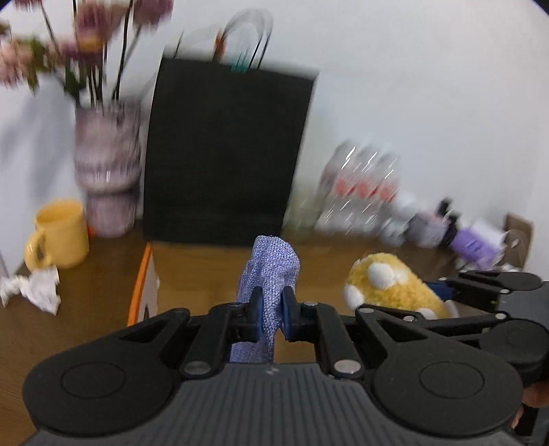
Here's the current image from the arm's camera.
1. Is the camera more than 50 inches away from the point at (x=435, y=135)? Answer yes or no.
no
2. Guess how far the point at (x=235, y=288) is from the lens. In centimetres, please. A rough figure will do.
36 centimetres
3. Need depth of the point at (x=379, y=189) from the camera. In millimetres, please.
562 millimetres
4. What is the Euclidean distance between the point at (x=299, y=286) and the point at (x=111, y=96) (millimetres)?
422 millimetres
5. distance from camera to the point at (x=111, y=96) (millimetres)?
296 millimetres
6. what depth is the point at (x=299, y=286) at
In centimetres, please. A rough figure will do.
40 centimetres
